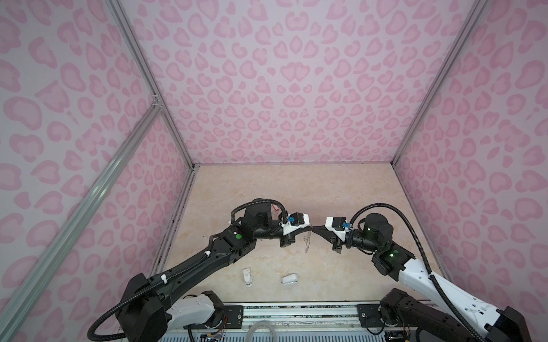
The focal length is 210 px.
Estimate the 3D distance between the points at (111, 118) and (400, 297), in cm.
109.3
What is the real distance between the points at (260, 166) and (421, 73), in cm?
85.7
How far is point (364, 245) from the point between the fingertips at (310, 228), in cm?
16.5
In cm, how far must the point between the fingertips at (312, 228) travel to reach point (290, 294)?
29.3
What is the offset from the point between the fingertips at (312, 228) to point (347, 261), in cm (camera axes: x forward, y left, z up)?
17.7, -17.0, -17.3
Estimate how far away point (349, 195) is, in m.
1.086
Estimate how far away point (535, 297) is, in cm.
59.2
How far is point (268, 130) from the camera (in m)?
1.098
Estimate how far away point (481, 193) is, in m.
0.743
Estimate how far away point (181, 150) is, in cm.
115.9
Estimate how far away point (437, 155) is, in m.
0.942
